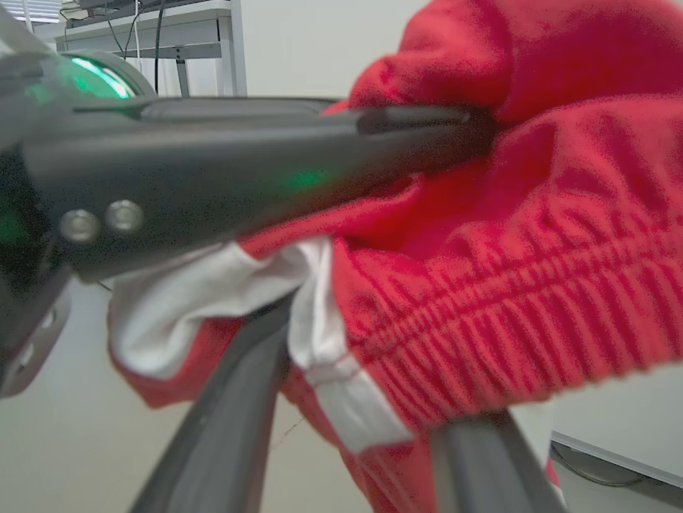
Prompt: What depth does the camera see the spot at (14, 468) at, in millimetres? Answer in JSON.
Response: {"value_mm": 671}

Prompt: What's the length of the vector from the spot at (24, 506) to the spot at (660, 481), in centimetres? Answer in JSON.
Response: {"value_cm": 102.6}

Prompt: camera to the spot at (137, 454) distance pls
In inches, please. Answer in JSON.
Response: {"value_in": 27.5}

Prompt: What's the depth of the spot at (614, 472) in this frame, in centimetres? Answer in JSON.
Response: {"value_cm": 64.1}

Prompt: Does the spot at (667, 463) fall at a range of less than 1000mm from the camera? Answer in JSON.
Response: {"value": true}

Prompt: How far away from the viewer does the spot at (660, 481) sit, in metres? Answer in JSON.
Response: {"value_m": 0.627}

